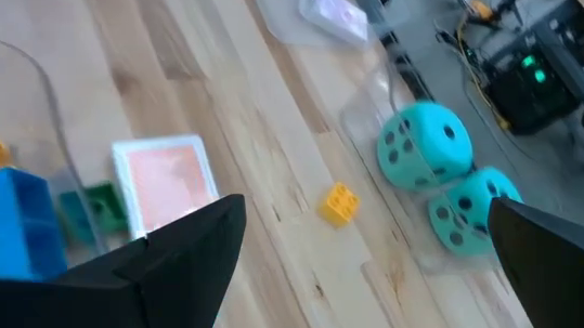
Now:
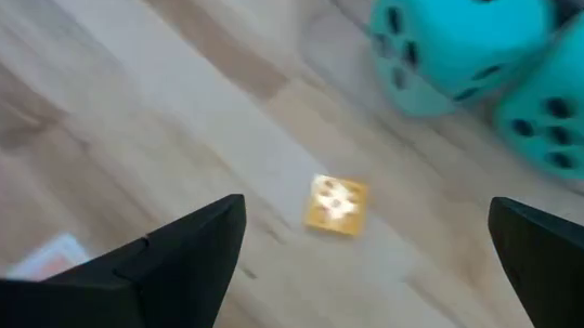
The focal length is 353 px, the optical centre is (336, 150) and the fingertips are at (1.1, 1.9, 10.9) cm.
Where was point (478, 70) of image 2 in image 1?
[437, 168]
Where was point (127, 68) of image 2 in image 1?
[248, 76]
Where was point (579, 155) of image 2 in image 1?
[465, 236]
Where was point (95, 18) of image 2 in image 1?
[240, 42]
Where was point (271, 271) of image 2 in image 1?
[290, 223]
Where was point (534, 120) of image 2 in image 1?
[451, 208]
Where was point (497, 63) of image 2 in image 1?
[446, 168]
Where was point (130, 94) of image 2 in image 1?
[245, 89]
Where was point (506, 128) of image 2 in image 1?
[433, 212]
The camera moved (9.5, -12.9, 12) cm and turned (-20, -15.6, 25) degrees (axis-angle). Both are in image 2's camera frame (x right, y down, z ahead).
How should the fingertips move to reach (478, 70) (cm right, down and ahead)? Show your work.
Same point in image 1: (437, 168)
Lens distortion: small
Corrected for the turn = (437, 168) rotated by (20, 15.6, -25) degrees = (530, -40)
Shift in y = -40 - 70 = -110 px
Pixels from centre = -40 - 150 = -190 px
Depth = (focal length * move down - pixels from centre * move ahead) / shift = (353 * (-12.9) - (-190) * 12) / (-110) = (-4553.7 - (-2280)) / (-110) = -2273.7 / (-110) = 20.7 cm
Right of the camera = (x - centre x) * depth / focal length = (478 - 336) * 20.7 / 353 = 8.3 cm
Down from the camera = (y - centre y) * depth / focal length = (70 - 150) * 20.7 / 353 = -4.7 cm
From the fingertips = (right, down, depth) - fingertips = (8.3, -4.7, 20.7) - (1.1, 1.9, 10.9) = (7.2, -6.6, 9.8) cm
Between the fingers? no
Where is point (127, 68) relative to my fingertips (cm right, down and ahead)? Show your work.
Same point in image 1: (248, 76)
Lens distortion: small
Corrected for the turn = (248, 76) rotated by (20, 15.6, -25) degrees = (286, -29)
Shift in x = 286 - 127 = 159 px
Pixels from centre = 286 - 336 = -50 px
Depth = (focal length * move right - pixels from centre * move ahead) / shift = (353 * 9.5 - (-50) * 12) / 159 = (3353.5 - (-600)) / 159 = 3953.5 / 159 = 24.9 cm
Right of the camera = (x - centre x) * depth / focal length = (127 - 336) * 24.9 / 353 = -14.7 cm
Down from the camera = (y - centre y) * depth / focal length = (68 - 150) * 24.9 / 353 = -5.8 cm
From the fingertips = (right, down, depth) - fingertips = (-14.7, -5.8, 24.9) - (1.1, 1.9, 10.9) = (-15.8, -7.7, 14.0) cm
Between the fingers? no
